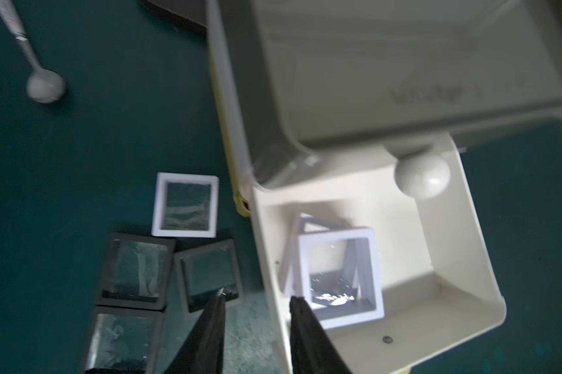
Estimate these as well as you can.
> Estimate the straight-line distance from the gripper tips to the spoon at x=44, y=84. Answer in cm.
33
